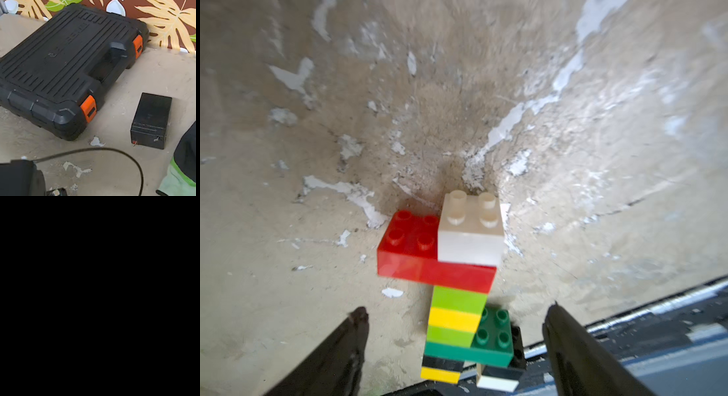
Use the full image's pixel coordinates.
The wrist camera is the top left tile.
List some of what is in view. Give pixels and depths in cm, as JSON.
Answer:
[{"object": "tool case", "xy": [59, 65], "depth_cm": 58.7}]

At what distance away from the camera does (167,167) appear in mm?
467

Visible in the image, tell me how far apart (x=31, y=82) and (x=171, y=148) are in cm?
33.0

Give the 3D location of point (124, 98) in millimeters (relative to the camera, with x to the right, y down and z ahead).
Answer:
(71, 0, 596)

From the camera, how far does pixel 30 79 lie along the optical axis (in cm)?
57.2

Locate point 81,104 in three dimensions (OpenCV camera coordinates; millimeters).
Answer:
(-30, 12, 512)

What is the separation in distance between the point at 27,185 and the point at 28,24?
2.458ft

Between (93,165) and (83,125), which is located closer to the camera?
(93,165)

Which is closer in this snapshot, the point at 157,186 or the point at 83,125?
the point at 157,186

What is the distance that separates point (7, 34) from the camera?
849mm

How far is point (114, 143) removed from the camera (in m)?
0.519

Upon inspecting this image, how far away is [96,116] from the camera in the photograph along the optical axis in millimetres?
574

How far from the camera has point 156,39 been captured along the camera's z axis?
0.718 m

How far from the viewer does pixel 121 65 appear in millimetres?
600

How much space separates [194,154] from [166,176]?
0.073 m

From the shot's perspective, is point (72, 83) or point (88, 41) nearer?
point (72, 83)

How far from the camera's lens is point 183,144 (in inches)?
18.50

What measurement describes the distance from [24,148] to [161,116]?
300 millimetres
